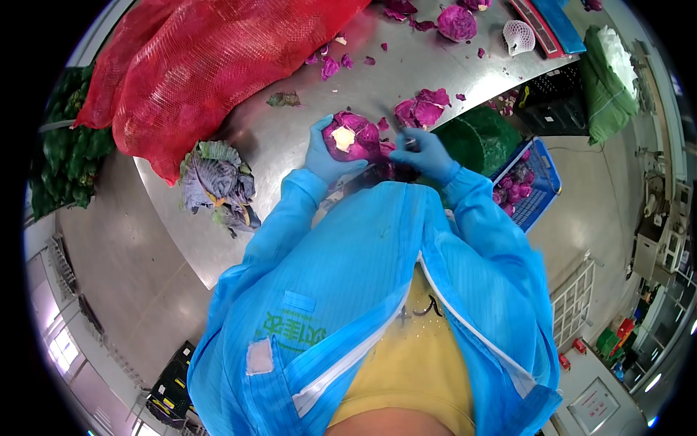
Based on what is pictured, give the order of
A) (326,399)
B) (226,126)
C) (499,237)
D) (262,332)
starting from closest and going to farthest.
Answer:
(326,399)
(262,332)
(499,237)
(226,126)

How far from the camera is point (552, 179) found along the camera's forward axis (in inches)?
45.41

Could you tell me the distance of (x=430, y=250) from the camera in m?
0.203

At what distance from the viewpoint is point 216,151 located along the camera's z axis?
392mm

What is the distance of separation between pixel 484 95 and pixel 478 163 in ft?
0.886

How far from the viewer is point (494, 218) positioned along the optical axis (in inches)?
14.41

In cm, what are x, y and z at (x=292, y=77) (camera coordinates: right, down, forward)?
(-19.7, -40.5, 46.8)

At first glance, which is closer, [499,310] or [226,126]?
[499,310]

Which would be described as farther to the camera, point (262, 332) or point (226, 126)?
point (226, 126)

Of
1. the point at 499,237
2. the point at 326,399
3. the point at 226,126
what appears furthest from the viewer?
the point at 226,126

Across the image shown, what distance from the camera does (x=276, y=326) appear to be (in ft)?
0.546

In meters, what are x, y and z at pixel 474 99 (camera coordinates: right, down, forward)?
(0.305, -0.373, 0.504)

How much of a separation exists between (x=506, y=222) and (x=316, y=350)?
0.388m

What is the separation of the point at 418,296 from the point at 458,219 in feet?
0.860

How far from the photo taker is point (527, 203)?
4.596 feet

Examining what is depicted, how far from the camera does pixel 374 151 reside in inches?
17.33

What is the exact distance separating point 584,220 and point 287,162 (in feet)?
9.176

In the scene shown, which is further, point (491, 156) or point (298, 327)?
point (491, 156)

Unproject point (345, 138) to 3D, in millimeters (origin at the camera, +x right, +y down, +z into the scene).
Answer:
(-41, -176, 401)

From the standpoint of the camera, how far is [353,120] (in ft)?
1.328

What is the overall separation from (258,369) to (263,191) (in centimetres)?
54.3

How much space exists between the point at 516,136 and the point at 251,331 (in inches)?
61.95

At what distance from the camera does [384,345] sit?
0.176 metres
